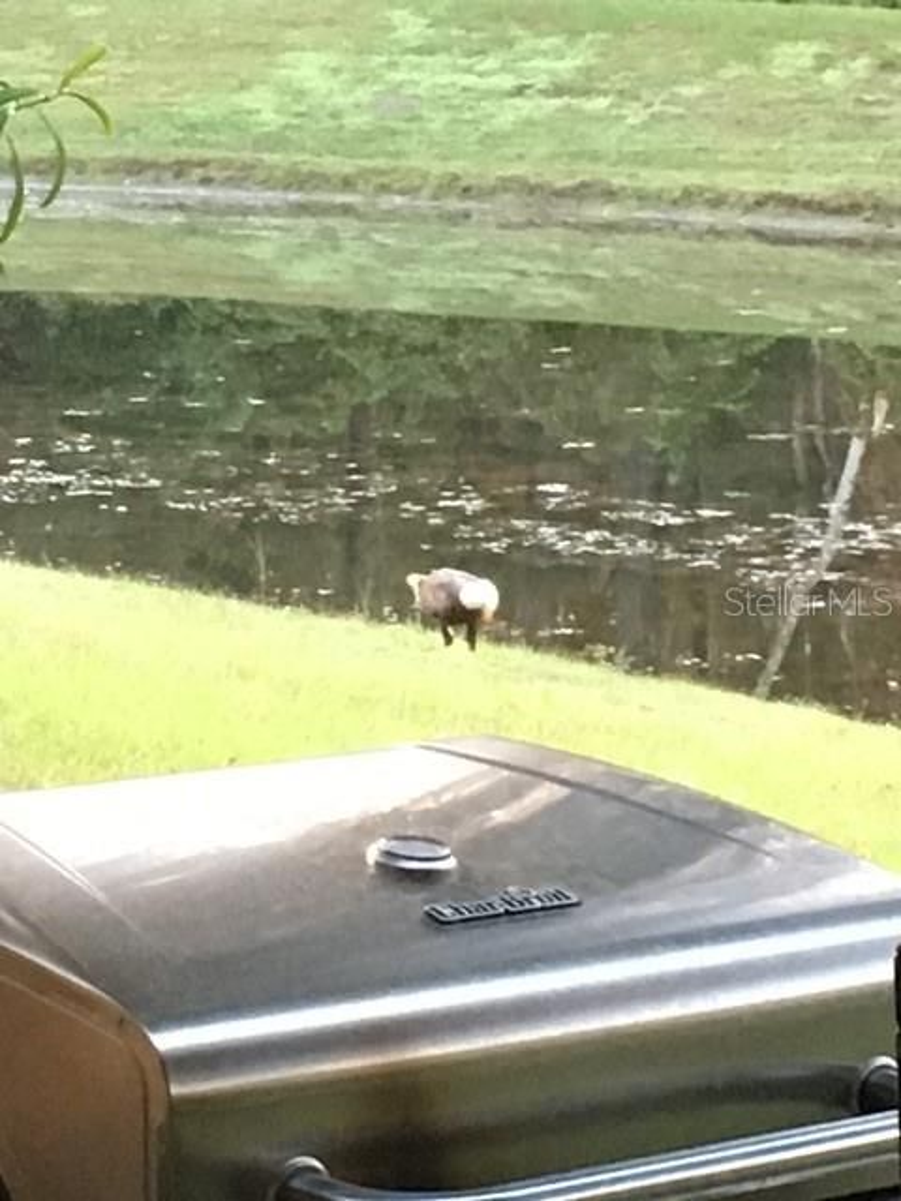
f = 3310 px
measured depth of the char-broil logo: 247 centimetres
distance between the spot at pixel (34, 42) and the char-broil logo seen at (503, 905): 158 centimetres
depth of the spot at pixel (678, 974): 240 centimetres
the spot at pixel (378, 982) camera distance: 236 centimetres
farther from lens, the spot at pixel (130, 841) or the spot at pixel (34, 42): The spot at pixel (34, 42)
